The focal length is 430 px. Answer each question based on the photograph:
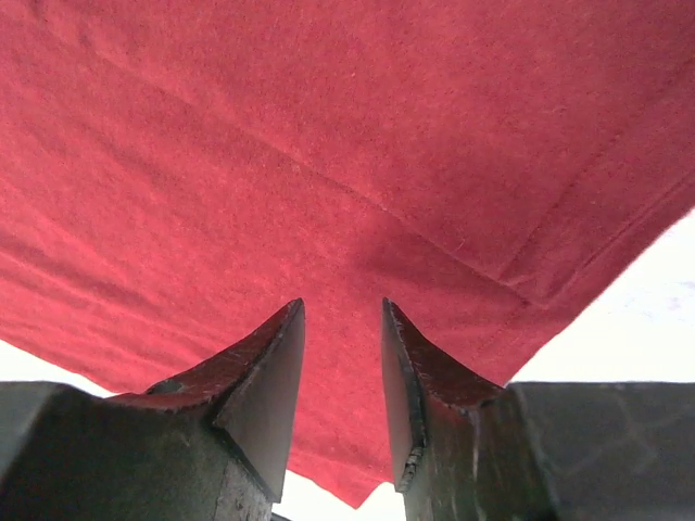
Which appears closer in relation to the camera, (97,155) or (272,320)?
(272,320)

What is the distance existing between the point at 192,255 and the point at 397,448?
138 millimetres

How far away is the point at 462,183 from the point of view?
0.451 ft

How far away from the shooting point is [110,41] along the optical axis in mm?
140

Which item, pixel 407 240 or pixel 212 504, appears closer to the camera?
pixel 212 504

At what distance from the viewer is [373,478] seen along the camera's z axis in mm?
281

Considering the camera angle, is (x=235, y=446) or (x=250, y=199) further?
(x=250, y=199)

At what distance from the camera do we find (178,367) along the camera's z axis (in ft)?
0.852

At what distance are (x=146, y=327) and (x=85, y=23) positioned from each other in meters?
0.159

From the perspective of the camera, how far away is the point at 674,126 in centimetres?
11.1

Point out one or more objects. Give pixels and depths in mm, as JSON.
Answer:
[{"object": "cloth", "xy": [326, 141], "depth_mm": 141}]

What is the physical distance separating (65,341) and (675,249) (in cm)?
33.2

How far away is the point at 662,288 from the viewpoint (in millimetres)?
142

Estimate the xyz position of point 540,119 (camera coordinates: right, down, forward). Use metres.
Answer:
(0.052, -0.039, 0.119)

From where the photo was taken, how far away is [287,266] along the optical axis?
7.16 inches

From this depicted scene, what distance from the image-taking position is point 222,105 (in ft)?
0.470

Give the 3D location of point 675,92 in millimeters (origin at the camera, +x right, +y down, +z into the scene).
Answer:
(81, -42, 107)

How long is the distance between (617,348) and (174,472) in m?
0.164
